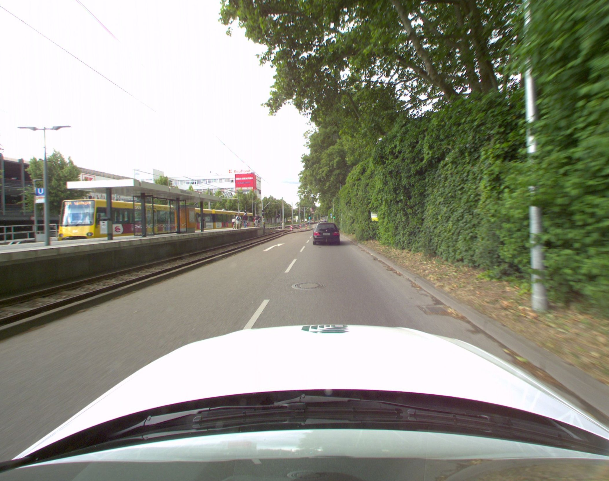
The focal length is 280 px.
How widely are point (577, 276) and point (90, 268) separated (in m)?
13.0

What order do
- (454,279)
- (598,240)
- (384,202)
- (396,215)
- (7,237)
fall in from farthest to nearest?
(7,237) → (384,202) → (396,215) → (454,279) → (598,240)

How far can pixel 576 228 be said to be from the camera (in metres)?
3.29

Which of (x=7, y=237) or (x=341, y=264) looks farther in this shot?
(x=7, y=237)

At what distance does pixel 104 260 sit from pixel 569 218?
13399mm

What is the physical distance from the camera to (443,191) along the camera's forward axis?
7.65m

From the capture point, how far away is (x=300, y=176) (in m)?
51.0

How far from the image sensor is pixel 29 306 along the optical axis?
6833mm

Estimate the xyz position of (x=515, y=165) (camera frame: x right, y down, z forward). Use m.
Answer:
(3.04, -1.07, 3.80)

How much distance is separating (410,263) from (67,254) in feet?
33.9

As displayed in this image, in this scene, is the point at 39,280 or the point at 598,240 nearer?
the point at 598,240

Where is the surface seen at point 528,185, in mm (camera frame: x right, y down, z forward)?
(2655, -640, 3134)

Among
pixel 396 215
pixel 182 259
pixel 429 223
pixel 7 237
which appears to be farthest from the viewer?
pixel 7 237

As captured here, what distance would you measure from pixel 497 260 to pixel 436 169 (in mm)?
3980

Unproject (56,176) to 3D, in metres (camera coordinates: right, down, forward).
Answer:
(-29.28, -7.62, 34.84)

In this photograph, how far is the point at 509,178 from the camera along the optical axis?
3322mm

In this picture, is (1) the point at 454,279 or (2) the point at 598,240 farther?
(1) the point at 454,279

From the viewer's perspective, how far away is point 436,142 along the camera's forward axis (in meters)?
7.51

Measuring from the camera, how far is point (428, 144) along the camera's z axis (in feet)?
25.7

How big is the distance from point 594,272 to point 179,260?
45.8 feet

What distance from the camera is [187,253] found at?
661 inches

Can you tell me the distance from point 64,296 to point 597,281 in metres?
10.5

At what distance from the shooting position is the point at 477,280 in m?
5.65
